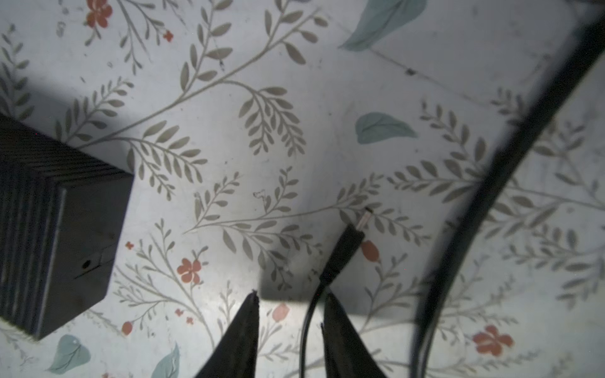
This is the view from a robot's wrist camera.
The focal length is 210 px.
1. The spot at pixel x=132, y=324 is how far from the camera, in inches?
4.4 in.
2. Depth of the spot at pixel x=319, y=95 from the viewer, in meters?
0.085 m.
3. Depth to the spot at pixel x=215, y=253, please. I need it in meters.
0.101 m.
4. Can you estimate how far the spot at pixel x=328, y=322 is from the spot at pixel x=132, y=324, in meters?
0.106 m.
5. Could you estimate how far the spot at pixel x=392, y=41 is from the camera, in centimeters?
7.9 cm.
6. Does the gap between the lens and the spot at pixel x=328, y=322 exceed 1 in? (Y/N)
Y.
